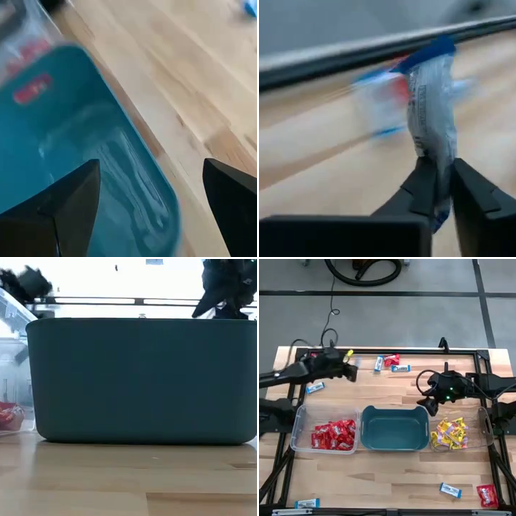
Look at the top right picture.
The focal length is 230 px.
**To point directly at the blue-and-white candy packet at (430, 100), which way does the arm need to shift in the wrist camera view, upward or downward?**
up

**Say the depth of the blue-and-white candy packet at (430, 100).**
3.9 in

